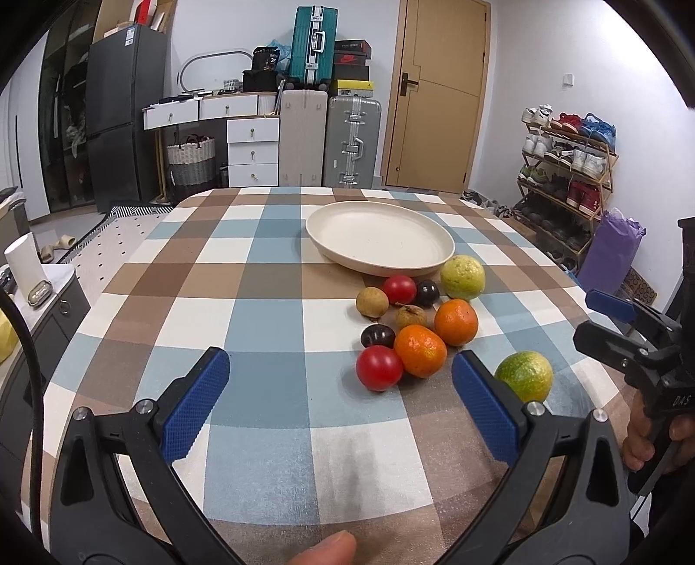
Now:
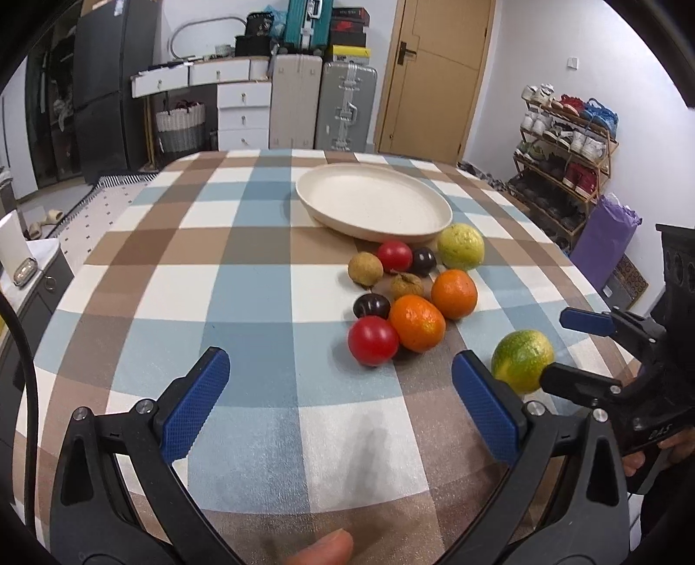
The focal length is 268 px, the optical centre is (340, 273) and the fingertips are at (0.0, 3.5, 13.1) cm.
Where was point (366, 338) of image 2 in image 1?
[373, 365]
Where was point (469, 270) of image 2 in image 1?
[471, 299]
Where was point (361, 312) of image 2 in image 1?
[368, 342]
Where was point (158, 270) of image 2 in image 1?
[176, 302]
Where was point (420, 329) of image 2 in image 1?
[422, 355]
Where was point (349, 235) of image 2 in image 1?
[356, 270]
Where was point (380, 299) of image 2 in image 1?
[385, 330]
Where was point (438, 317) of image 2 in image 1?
[439, 344]
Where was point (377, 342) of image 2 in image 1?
[383, 369]
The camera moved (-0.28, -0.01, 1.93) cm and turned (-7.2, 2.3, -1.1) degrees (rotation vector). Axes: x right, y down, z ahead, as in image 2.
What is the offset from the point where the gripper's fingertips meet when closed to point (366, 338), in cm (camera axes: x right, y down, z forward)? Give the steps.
Match in image 1: (373, 365)
Lens distortion: small
Corrected for the turn = (373, 365) rotated by (7.2, -2.3, 1.1) degrees = (360, 329)
Disparity in y = 329 - 338 = -9 px, too small to triangulate
Estimated depth ≈ 18.4 cm
Right of the camera ≈ 1.9 cm
Down from the camera ≈ 4.6 cm
Offset = (right, down, depth) - fingertips = (1.9, 4.6, 18.4) - (0.0, 3.5, 13.1) = (1.9, 1.1, 5.3) cm
Would the fingertips close on that exact spot? no
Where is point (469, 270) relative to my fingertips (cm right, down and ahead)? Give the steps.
Match in image 1: (471, 299)
Lens distortion: too large to triangulate
Estimated depth ≈ 28.9 cm
Right of the camera ≈ 15.2 cm
Down from the camera ≈ -0.3 cm
Offset = (right, down, depth) - fingertips = (15.2, -0.3, 28.9) - (0.0, 3.5, 13.1) = (15.2, -3.8, 15.8) cm
Would the fingertips close on that exact spot? no
